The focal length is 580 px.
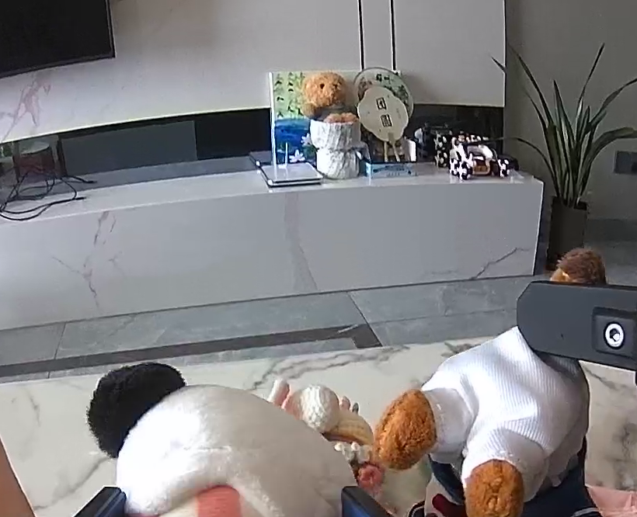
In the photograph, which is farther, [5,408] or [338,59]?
[338,59]

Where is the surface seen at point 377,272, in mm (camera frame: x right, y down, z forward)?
(165, 36, 1633)

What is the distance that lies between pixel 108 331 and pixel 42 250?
27.9 cm

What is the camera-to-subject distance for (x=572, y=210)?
172.1cm

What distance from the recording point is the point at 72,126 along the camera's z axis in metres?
1.546

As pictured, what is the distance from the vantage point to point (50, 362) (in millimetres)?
1285

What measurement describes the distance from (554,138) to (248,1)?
3.188ft

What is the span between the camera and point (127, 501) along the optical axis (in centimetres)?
12.1

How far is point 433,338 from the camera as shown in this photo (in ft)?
4.604

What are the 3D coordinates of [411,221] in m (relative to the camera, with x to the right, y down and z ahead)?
(0.258, -0.106, 1.602)

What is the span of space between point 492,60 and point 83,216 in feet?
4.357

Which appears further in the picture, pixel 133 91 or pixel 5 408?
pixel 133 91

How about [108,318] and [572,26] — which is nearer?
[108,318]

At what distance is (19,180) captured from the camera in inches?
61.44

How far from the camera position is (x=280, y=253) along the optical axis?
154.9 centimetres

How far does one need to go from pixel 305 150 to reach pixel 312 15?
16.07 inches

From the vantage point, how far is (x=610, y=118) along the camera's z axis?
1.931m
